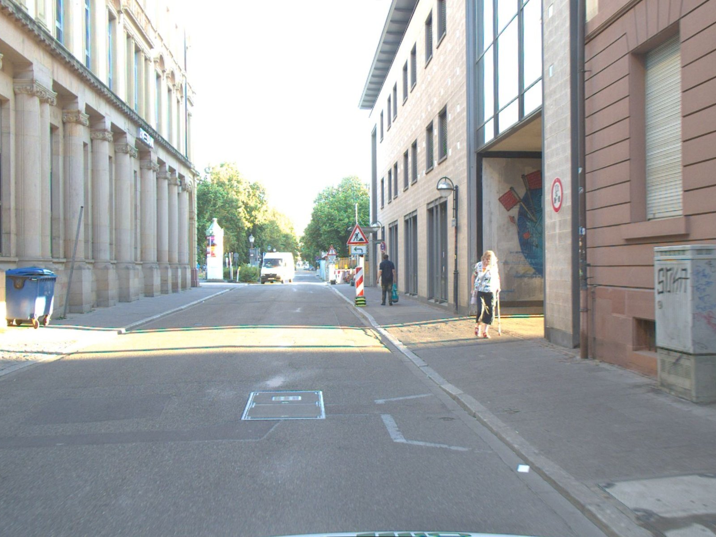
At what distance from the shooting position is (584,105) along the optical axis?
1070cm

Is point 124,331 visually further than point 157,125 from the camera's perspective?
No

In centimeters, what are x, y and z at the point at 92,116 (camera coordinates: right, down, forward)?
(-916, -500, 2512)

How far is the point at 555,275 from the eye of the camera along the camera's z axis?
12661 mm

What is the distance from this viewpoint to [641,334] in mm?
9338

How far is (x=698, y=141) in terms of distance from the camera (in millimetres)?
7915

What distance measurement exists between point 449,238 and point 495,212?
9.49 ft

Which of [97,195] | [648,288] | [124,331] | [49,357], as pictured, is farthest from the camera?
[97,195]

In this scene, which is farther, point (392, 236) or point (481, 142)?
point (392, 236)

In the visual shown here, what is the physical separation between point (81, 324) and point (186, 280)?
2362 cm

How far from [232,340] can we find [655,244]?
9087 mm

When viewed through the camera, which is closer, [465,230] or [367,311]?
[465,230]

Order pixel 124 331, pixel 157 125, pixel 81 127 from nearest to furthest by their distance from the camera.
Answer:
pixel 124 331 < pixel 81 127 < pixel 157 125

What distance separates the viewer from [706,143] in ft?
25.4

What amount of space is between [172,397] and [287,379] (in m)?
1.76

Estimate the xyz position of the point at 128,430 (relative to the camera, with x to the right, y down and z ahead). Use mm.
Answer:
(-2238, 1509, 7112)

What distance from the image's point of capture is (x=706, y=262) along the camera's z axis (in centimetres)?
731

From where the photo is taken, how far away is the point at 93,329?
18140 mm

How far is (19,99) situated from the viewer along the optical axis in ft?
61.4

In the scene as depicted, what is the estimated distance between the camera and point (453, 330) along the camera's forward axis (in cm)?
1612

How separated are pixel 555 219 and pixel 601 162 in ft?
7.18

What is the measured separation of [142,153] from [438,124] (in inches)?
615

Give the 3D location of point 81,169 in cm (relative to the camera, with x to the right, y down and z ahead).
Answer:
(-861, -293, 2270)
